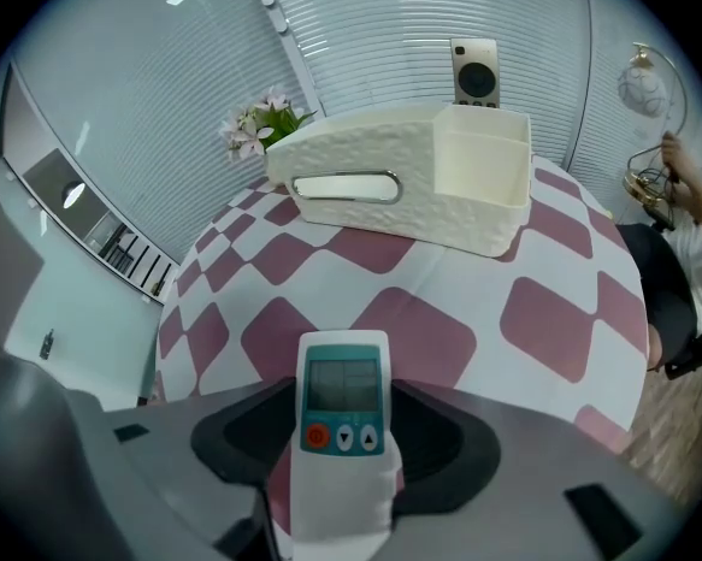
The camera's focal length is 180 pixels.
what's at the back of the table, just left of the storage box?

It's a bunch of pale pink flowers with green leaves.

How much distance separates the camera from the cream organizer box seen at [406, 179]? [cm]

About 12.5 centimetres from the camera.

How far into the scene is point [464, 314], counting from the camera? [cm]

Somewhere near 11.9 centimetres.

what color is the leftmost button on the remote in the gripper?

It's orange-red.

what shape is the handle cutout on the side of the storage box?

long rounded oval

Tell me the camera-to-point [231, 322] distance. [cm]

I'd estimate 17.6 centimetres.

